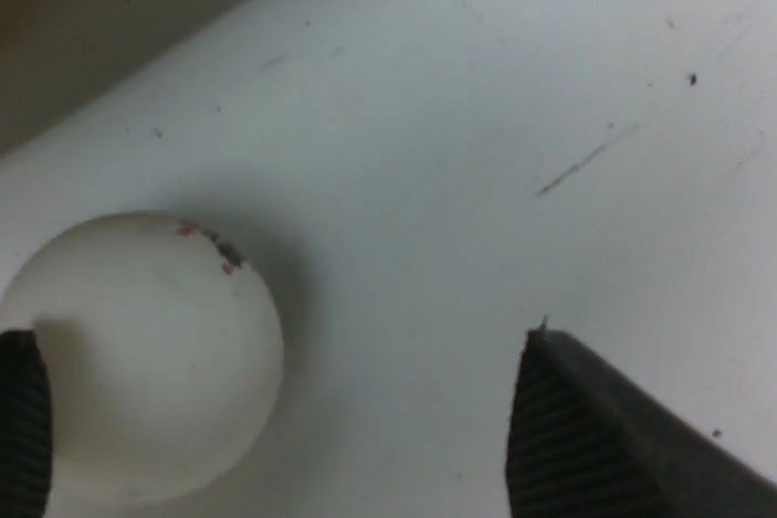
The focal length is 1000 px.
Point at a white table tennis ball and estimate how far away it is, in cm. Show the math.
Location: (140, 297)
Opposite edges: (100, 219), (198, 487)
Size in the image = √((198 − 100)² + (487 − 219)²) = 285 px
Physical size ≈ 3.7 cm
Distance from the camera = focal length × physical size / size in the image = 1000 × 3.7 / 285 = 13.0 cm
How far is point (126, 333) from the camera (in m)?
0.123
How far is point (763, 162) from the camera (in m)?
0.175
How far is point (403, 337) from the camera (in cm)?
16.0
